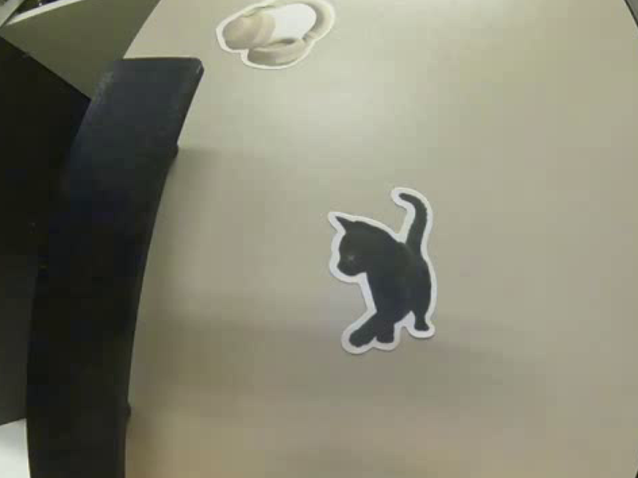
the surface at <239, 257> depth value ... 13.9 cm
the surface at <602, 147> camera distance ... 15.2 cm
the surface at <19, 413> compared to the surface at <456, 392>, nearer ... the surface at <456, 392>
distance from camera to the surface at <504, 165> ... 14.8 cm
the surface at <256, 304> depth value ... 13.6 cm
